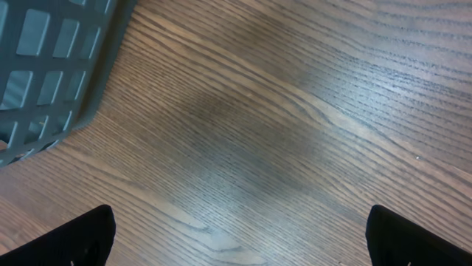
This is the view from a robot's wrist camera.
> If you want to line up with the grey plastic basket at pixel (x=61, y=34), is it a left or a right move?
Hmm, left.
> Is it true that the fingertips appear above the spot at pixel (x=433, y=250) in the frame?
Yes.
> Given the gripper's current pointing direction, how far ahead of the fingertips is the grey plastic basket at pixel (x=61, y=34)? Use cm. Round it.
Something like 10 cm.
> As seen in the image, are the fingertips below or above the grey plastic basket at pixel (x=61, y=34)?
In the image, the fingertips are below the grey plastic basket at pixel (x=61, y=34).
